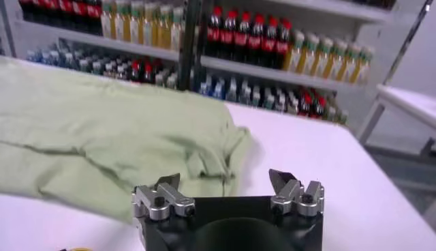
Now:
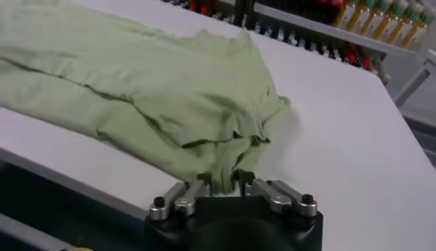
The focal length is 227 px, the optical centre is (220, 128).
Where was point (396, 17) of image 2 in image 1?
[339, 57]
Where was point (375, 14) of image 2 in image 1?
[320, 56]
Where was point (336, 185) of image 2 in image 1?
out of view
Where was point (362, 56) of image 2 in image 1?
[316, 95]
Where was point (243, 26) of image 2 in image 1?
[192, 79]
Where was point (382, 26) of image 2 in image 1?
[329, 66]
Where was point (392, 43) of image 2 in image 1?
[342, 80]
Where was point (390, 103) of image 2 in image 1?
[372, 166]
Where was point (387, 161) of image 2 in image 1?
out of view
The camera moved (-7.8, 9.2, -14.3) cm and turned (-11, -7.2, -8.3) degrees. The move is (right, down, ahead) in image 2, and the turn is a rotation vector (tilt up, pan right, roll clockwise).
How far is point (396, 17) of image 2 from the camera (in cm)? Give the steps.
Match in image 1: (339, 57)
Lens distortion: small
Without the rotation = (339, 57) rotated by (11, 7.2, 8.3) degrees = (404, 21)
Parallax in x = 404 - 396 = 8 px, too small to triangulate
Estimated depth ≈ 111.1 cm
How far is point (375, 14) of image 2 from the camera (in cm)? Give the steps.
Match in image 1: (320, 56)
Lens distortion: small
Without the rotation = (320, 56) rotated by (11, 7.2, 8.3) degrees = (381, 17)
Parallax in x = 381 - 375 = 6 px, too small to triangulate
Estimated depth ≈ 112.4 cm
